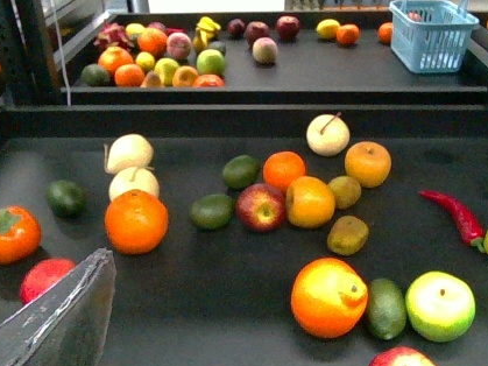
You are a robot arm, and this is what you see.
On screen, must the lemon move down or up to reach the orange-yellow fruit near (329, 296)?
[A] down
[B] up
[A] down
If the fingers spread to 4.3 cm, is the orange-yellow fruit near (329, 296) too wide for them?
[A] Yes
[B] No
[A] Yes
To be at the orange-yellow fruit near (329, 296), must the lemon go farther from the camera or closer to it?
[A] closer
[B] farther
[A] closer
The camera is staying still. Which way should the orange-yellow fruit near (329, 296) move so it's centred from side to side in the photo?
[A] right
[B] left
[B] left
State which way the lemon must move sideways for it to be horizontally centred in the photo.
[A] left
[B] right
[A] left
